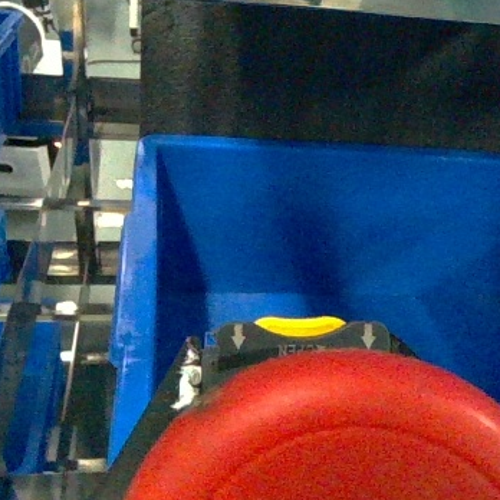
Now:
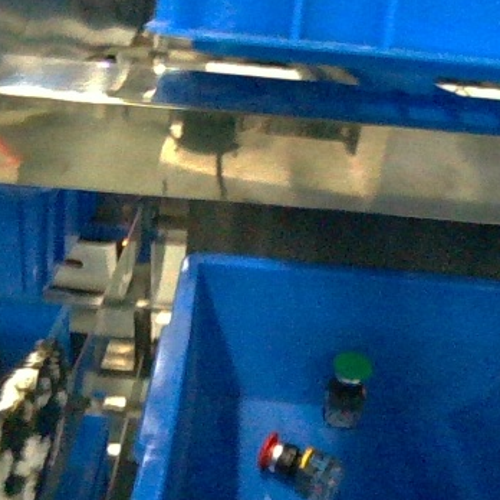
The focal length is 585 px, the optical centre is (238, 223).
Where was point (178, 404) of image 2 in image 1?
[155, 300]
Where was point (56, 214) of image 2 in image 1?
out of view
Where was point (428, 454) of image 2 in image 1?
[404, 334]
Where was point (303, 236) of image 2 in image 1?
[272, 110]
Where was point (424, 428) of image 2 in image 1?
[397, 309]
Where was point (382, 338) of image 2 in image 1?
[357, 219]
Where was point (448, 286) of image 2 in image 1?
[427, 160]
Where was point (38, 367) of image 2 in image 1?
on the gripper
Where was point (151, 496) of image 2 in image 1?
[140, 401]
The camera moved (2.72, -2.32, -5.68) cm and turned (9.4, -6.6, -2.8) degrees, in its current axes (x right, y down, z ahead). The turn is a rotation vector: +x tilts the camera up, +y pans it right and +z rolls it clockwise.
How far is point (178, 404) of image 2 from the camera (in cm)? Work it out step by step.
Same point in image 1: (155, 300)
Lens distortion: small
Without the rotation = (155, 300) rotated by (-9.4, 6.6, 2.8) degrees = (215, 397)
Shift in x = 215 - 178 = 37 px
Pixels from centre = 215 - 238 = -23 px
Depth = (focal length · move right - pixels from centre · move ahead) / shift = (585 · 2.72 - (-23) · (-5.68)) / 37 = (1591.2 - 130.64) / 37 = 1460.56 / 37 = 39.5 cm
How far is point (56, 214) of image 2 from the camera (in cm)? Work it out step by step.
Same point in image 1: out of view, so can't triangulate
Depth ≈ 77.7 cm
